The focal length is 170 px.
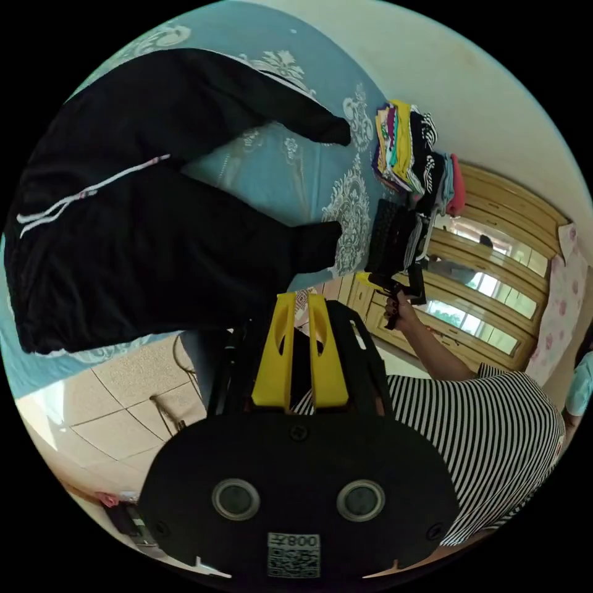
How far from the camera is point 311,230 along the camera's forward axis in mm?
612

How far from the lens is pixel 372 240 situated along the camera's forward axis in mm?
1056

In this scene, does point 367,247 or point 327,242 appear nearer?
point 327,242

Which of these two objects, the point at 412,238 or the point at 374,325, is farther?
the point at 374,325

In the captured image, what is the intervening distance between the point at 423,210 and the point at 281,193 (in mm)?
1407

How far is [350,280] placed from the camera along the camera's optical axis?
231.9 centimetres

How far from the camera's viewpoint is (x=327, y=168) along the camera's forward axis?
0.56 m

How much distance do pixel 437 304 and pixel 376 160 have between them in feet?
5.90

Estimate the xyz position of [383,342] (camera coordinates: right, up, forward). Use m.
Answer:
(1.307, -0.629, 2.457)

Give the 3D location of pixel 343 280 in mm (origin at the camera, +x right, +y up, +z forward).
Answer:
(624, 296, 2385)

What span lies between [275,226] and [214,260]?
215mm

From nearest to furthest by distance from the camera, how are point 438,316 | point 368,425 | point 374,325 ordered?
1. point 368,425
2. point 438,316
3. point 374,325

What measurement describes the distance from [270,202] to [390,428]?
1.821ft

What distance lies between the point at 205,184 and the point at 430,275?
7.400 feet

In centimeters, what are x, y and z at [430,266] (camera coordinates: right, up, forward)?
(158.9, 42.5, 171.9)

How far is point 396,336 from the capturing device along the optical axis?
2.26 meters

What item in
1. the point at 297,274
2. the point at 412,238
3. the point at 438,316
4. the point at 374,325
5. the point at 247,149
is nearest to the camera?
the point at 247,149

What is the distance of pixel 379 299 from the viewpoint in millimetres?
2140

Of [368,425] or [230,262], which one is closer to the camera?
[368,425]

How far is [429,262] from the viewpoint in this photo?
171.4 centimetres

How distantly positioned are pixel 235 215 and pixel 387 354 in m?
2.55

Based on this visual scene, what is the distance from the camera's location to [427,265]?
5.674 ft

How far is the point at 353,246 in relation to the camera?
907mm
